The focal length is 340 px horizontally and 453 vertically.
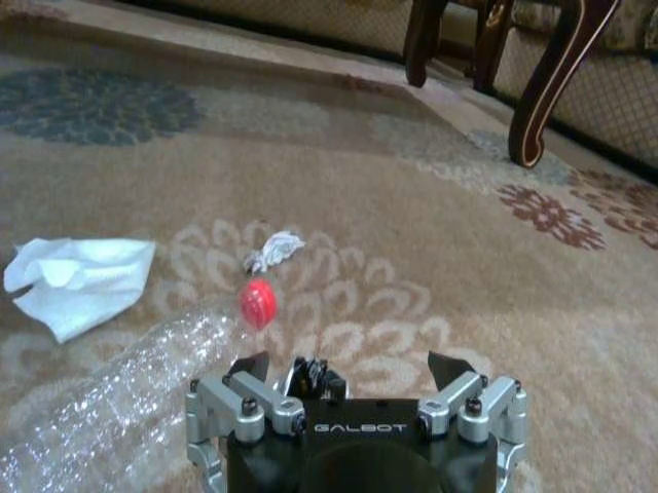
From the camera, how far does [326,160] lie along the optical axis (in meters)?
0.65

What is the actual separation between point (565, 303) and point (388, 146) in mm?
445

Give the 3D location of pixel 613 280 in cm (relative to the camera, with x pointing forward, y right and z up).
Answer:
(53.8, 45.4, -3.6)

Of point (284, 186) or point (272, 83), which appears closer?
point (284, 186)

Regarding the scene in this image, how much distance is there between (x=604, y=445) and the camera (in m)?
0.31

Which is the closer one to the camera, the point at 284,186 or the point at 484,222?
the point at 284,186

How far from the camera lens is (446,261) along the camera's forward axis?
475mm

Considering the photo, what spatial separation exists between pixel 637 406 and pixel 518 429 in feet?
1.05

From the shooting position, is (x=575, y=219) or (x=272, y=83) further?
(x=272, y=83)

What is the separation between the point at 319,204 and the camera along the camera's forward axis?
51.7 cm

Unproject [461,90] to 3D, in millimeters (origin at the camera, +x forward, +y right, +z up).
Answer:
(1612, 616, 587)

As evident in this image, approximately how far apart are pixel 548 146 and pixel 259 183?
3.540 feet

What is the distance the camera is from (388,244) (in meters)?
0.48

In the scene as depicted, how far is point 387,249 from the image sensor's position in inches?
18.36

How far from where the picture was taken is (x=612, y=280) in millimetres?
538

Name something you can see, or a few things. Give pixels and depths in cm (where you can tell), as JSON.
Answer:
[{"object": "paper", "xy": [76, 282], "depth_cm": 25.5}, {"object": "bottle", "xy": [112, 394]}]

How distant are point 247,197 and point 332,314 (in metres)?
0.22

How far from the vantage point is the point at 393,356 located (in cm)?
32.8
